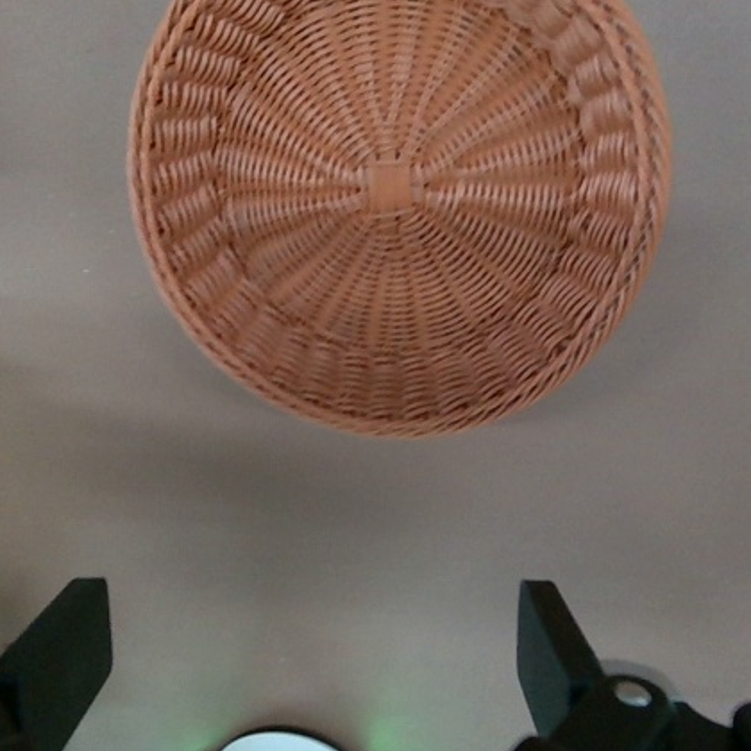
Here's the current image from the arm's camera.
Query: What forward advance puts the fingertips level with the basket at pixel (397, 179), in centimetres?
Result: 27.3
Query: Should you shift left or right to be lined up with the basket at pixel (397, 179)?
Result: right
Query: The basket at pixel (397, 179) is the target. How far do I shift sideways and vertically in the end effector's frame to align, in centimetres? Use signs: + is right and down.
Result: [2.9, -12.0]
